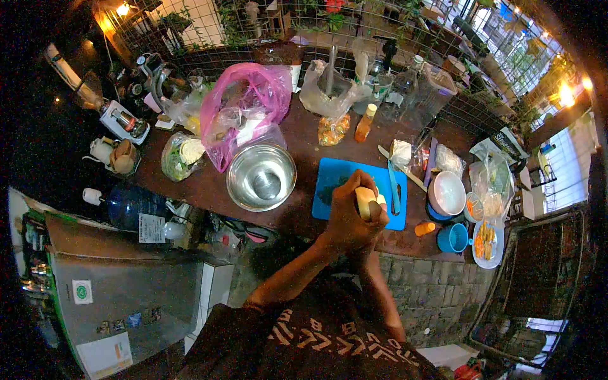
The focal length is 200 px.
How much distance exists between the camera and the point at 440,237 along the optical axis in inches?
21.31

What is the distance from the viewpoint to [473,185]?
57.3 cm

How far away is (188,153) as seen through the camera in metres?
0.576

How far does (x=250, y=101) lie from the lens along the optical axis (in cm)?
60.5

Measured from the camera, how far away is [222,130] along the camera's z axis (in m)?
0.550

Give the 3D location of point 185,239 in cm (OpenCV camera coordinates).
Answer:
(-73.1, 26.5, 99.0)

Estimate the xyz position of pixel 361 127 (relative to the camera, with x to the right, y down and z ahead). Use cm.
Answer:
(17.2, -21.4, 57.1)

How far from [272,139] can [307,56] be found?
363 millimetres

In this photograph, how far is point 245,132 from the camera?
60.7 centimetres

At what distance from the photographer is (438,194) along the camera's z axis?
0.572 metres

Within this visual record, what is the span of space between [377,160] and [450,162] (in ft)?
0.961

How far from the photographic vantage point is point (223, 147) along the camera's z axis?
576mm

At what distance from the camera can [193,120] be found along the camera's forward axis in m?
0.562

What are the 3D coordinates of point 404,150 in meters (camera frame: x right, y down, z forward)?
(0.322, -0.148, 0.572)
